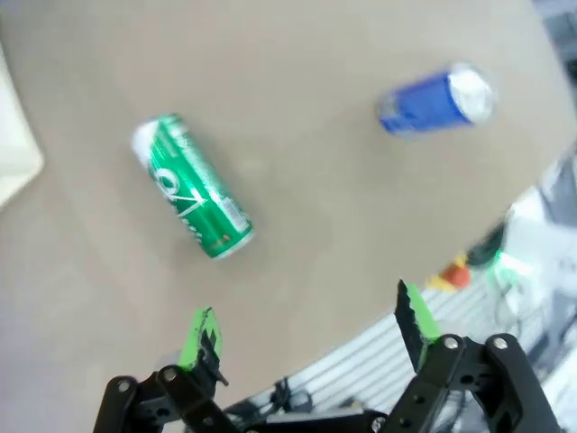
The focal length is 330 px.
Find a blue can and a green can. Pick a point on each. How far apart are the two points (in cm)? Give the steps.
Blue can: at (455, 96), depth ≈ 22.3 cm
Green can: at (165, 148), depth ≈ 25.3 cm
Offset across the image ≈ 23.7 cm
Depth offset = 25.3 − 22.3 = 3.0 cm
Total distance = √(offset across the image² + depth offset²) = √(23.7² + 3.0²) = 23.9 cm
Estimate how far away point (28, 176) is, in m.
0.257
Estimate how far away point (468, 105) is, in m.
0.226
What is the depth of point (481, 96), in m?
0.229
